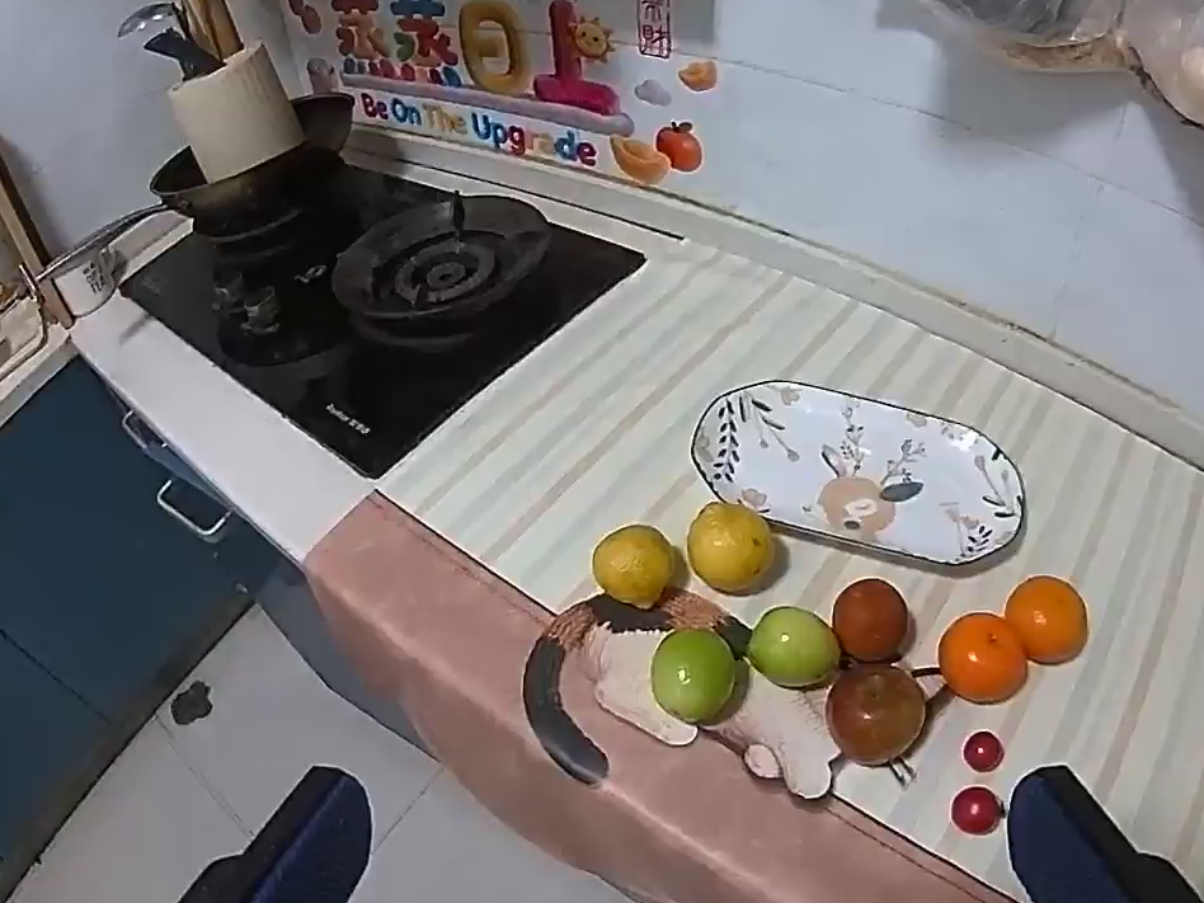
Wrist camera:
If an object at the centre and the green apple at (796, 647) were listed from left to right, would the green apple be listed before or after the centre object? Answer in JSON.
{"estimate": "after"}
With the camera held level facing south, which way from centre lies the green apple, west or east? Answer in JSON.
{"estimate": "west"}
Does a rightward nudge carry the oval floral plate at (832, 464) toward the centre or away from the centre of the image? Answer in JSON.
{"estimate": "away from the centre"}
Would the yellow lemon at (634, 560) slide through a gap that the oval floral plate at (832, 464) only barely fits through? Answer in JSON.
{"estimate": "yes"}
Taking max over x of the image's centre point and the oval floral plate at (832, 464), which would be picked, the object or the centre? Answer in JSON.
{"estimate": "the object"}
